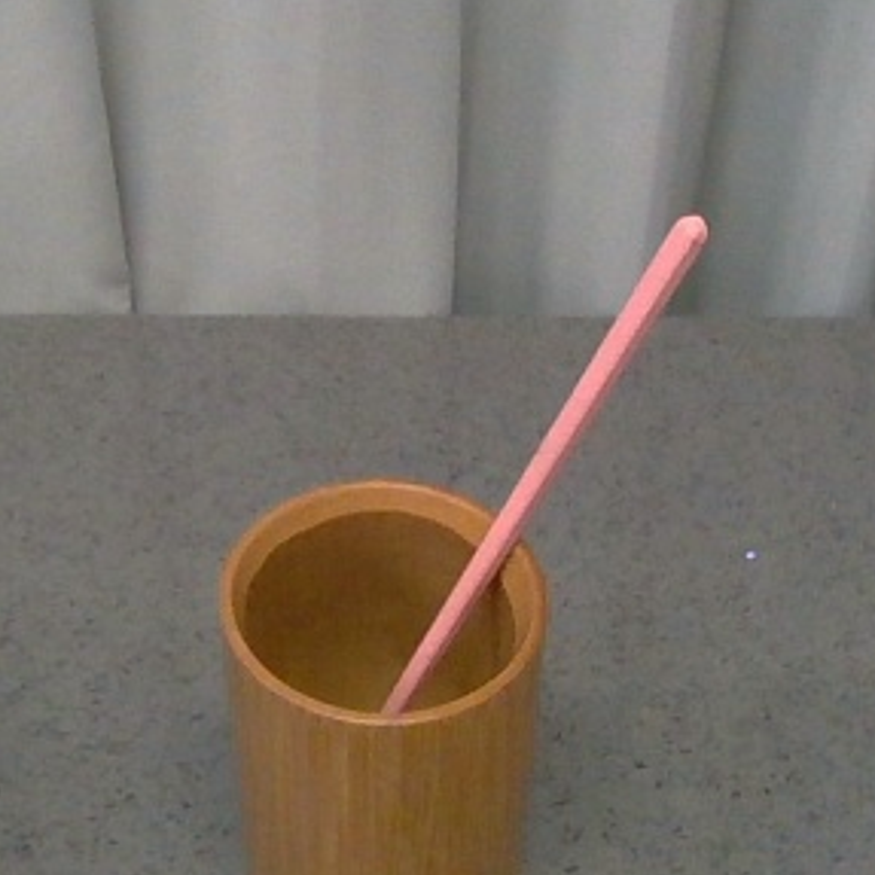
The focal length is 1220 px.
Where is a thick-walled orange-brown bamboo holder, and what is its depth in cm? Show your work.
Position in the image: (382, 821)
Edge pixels: (236, 739), (532, 739)
Apparent span = 532 - 236 = 296 px
True span ~ 7.2 cm
Distance = focal length * true span / apparent span = 1220 * 7.2 / 296 = 29.7 cm
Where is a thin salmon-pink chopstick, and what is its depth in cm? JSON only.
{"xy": [687, 236], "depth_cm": 28.5}
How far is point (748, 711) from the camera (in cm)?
41.9
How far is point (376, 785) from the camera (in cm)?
27.7
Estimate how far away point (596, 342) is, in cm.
61.3
